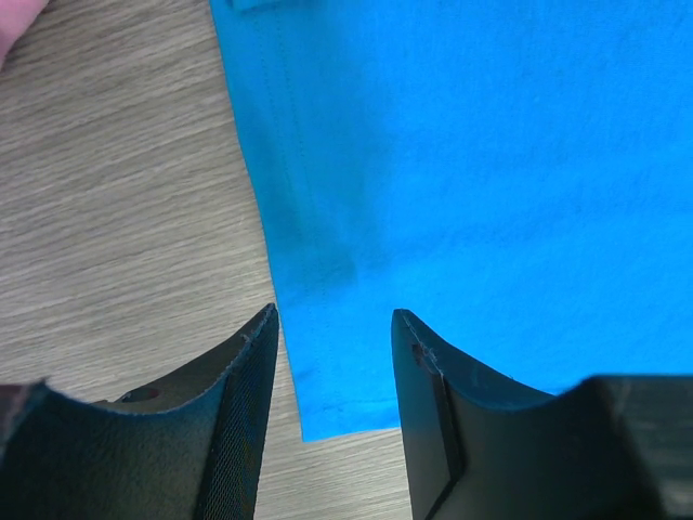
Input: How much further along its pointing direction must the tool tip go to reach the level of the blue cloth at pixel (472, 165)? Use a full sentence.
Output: Along the gripper's pointing direction, the blue cloth lies ahead of the fingertips by 0.049 meters.
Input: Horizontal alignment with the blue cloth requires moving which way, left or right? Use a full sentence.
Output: With the gripper as reference, the blue cloth sits to the right.
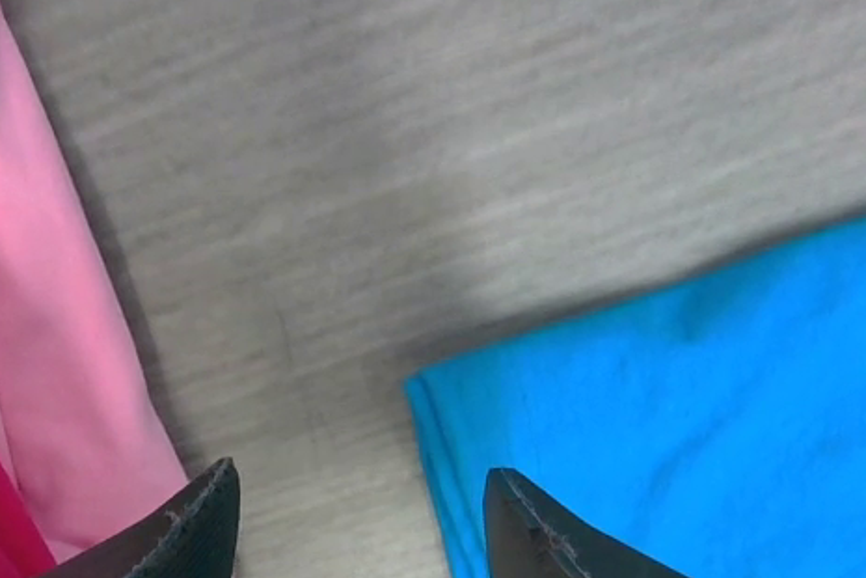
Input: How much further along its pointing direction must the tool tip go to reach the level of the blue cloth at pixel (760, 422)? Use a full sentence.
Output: Along the gripper's pointing direction, the blue cloth lies ahead of the fingertips by 0.030 meters.
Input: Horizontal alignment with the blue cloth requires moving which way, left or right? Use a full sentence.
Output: With the gripper as reference, the blue cloth sits to the right.
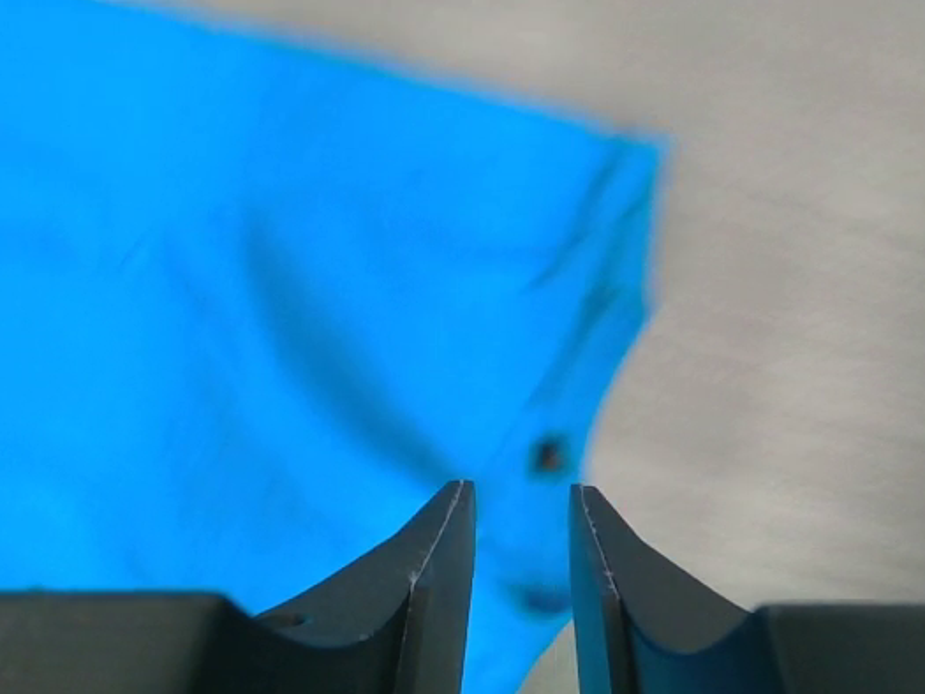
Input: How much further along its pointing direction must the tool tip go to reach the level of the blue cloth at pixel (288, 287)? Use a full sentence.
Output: Along the gripper's pointing direction, the blue cloth lies ahead of the fingertips by 0.147 meters.
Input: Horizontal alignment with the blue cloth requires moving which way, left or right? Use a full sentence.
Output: With the gripper as reference, the blue cloth sits to the left.
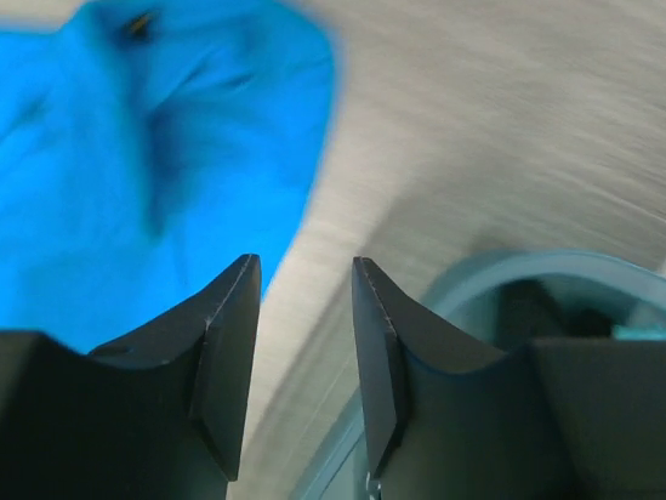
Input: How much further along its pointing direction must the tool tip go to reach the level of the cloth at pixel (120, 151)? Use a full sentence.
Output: Along the gripper's pointing direction, the cloth at pixel (120, 151) lies ahead of the fingertips by 0.114 meters.
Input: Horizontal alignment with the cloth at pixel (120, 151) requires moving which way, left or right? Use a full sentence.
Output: With the gripper as reference, the cloth at pixel (120, 151) sits to the left.
